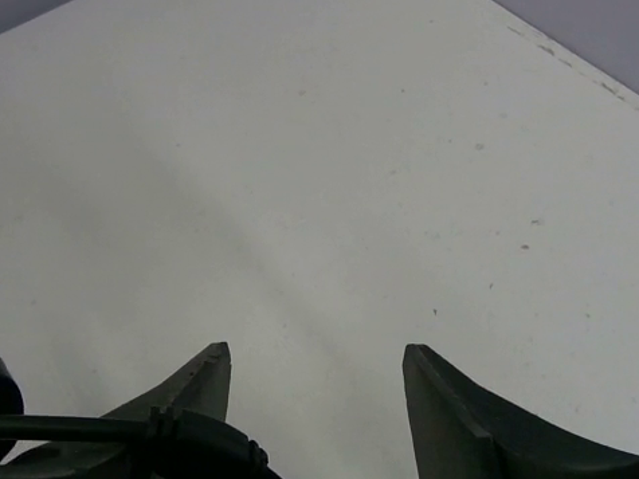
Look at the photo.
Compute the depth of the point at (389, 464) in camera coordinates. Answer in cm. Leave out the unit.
34.2
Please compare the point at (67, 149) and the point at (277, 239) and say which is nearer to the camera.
point at (277, 239)
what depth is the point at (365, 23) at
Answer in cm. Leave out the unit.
58.0
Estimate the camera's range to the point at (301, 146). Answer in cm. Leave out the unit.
49.3
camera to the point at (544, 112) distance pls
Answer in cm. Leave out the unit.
49.6
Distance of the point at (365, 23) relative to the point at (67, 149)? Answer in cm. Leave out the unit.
33.3
